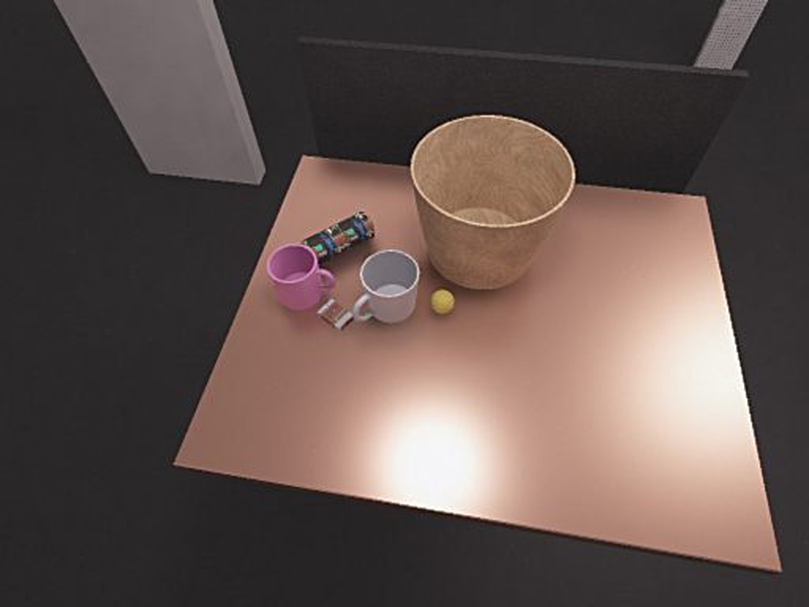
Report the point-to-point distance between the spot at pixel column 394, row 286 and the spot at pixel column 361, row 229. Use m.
0.12 m

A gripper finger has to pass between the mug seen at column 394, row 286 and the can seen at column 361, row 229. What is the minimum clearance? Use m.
0.09 m

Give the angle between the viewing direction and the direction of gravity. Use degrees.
34 deg

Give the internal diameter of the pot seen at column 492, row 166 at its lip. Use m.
0.24 m

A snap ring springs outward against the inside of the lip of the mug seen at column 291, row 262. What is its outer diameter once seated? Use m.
0.07 m

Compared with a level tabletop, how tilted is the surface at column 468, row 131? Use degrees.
84 deg

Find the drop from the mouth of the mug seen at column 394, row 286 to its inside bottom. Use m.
0.08 m

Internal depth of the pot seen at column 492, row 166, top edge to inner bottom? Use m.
0.19 m

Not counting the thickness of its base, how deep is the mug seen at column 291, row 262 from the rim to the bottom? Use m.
0.07 m

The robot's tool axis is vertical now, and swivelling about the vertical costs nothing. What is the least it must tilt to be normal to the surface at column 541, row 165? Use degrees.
82 deg

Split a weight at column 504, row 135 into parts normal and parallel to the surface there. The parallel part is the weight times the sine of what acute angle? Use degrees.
84 deg

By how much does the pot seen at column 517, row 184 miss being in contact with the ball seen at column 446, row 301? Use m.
0.03 m

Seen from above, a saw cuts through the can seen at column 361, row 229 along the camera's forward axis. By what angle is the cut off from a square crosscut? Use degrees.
34 deg

